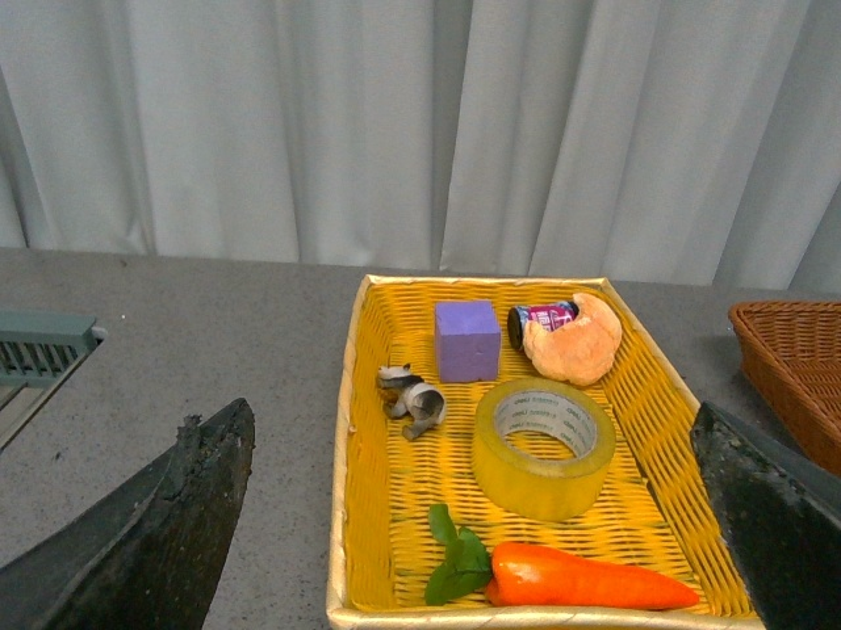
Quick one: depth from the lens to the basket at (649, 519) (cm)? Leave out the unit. 39.9
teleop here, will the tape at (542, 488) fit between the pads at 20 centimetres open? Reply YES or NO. YES
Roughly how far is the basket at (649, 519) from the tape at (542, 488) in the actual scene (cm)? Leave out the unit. 9.7
